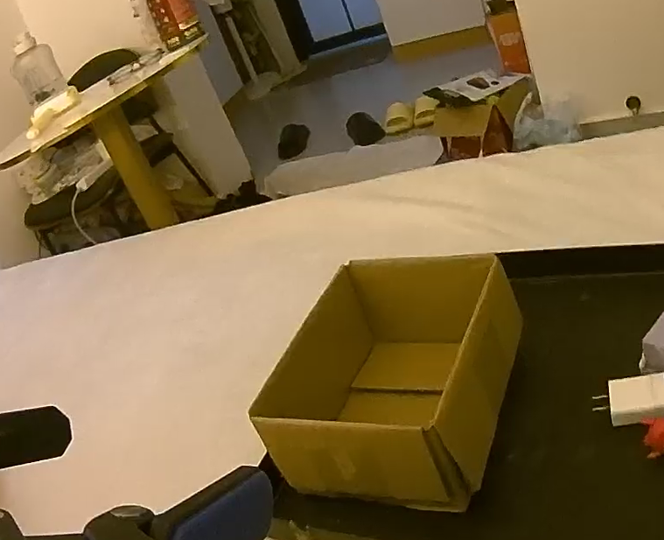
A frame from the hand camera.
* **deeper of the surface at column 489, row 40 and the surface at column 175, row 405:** The surface at column 489, row 40
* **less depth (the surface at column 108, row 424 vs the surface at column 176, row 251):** The surface at column 108, row 424
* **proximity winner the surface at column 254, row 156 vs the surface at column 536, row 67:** The surface at column 536, row 67
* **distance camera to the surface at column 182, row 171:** 218 cm
